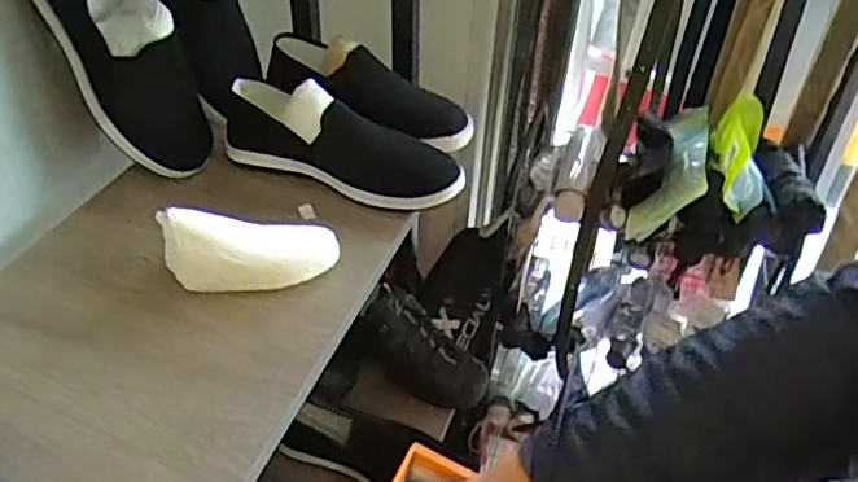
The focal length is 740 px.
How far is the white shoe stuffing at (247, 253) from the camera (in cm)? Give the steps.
Opposite edges: (161, 231), (340, 255)
Actual span across the view ~ 15.1 cm
Span in the image = sqrt((340 - 161)**2 + (255 - 231)**2) = 181 px
Depth = focal length * actual span / span in the image = 740 * 15.1 / 181 = 61.7 cm
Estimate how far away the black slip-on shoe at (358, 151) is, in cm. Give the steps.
Opposite edges: (225, 105), (464, 183)
Actual span across the view ~ 24.9 cm
Span in the image = sqrt((464 - 225)**2 + (183 - 105)**2) = 251 px
Depth = focal length * actual span / span in the image = 740 * 24.9 / 251 = 73.4 cm
